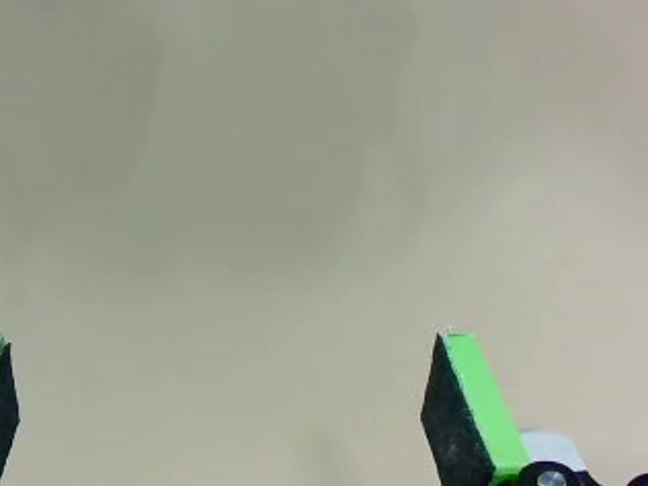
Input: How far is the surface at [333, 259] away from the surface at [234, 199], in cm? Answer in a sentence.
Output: The distance from the surface at [333, 259] to the surface at [234, 199] is 5.8 centimeters.
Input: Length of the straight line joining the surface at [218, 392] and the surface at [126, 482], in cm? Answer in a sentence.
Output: A string stretched from the surface at [218, 392] to the surface at [126, 482] would measure 6.2 centimeters.
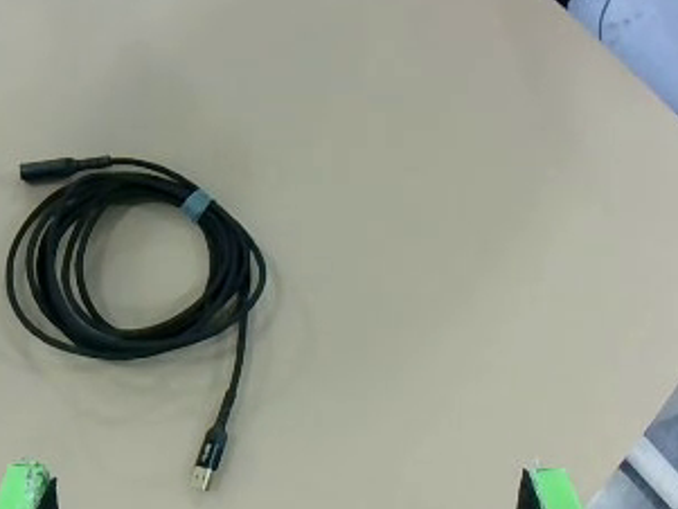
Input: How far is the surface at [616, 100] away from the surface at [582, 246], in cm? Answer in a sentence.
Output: The distance from the surface at [616, 100] to the surface at [582, 246] is 13.6 centimeters.
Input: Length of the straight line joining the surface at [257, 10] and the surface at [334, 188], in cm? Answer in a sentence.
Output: A string stretched from the surface at [257, 10] to the surface at [334, 188] would measure 14.8 centimeters.
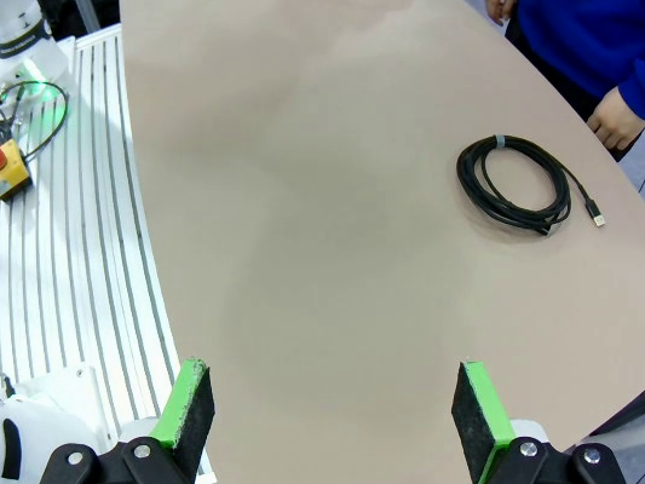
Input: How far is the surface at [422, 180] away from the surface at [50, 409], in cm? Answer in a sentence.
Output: The distance from the surface at [422, 180] to the surface at [50, 409] is 52.3 centimeters.
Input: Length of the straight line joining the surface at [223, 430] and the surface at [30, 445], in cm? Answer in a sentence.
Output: A string stretched from the surface at [223, 430] to the surface at [30, 445] would measure 20.7 centimeters.
